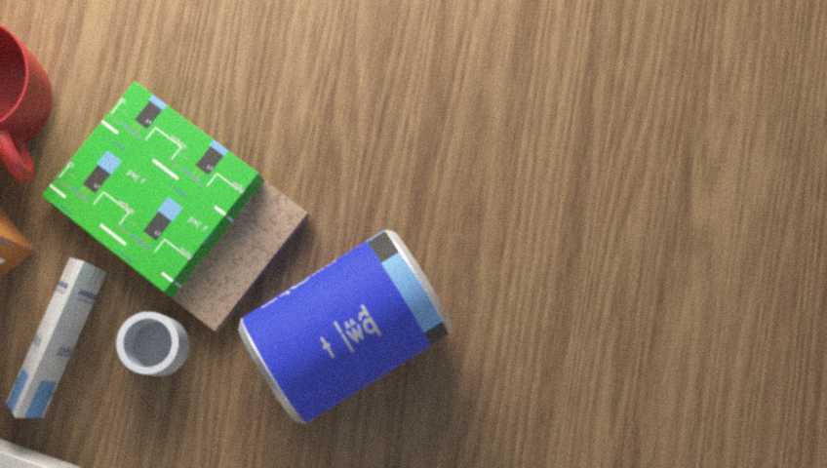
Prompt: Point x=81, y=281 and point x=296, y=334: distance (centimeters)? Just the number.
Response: 14.0

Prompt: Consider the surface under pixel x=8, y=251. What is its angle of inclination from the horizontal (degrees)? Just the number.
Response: 90

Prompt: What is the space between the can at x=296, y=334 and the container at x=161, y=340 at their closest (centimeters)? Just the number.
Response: 3.7

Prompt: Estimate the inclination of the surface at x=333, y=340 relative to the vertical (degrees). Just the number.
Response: 79

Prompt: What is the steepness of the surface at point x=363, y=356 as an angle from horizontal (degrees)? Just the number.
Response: 39

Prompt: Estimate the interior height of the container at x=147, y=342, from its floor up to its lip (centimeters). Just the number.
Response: 2.8

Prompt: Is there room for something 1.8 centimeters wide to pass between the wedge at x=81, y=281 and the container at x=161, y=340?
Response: Yes

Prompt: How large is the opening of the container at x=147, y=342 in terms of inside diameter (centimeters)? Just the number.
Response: 3.0

